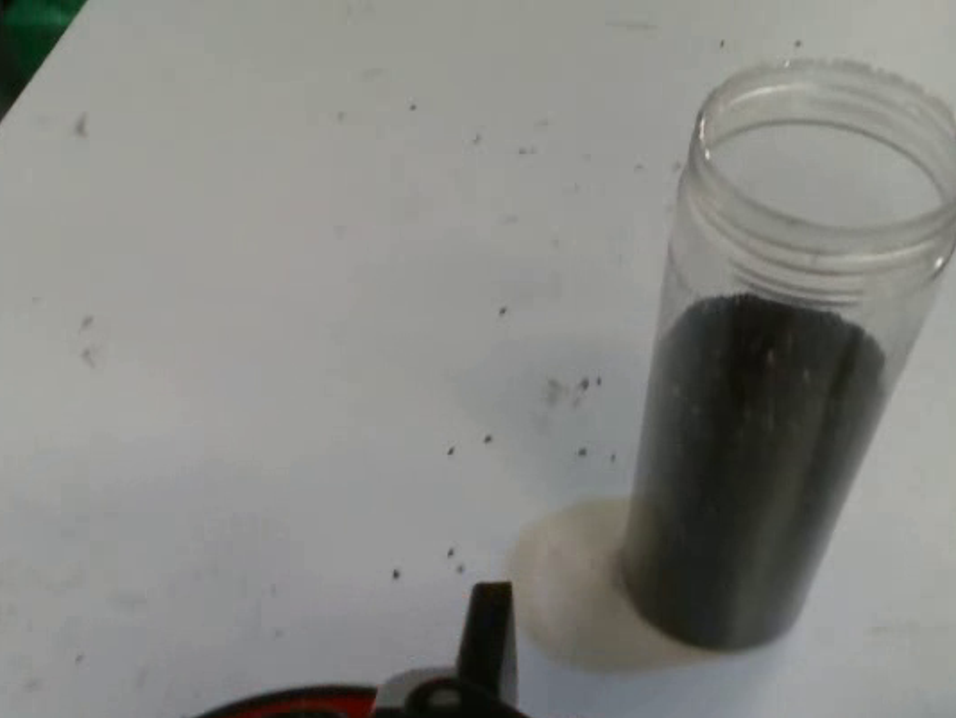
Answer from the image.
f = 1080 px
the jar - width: 6.0 cm
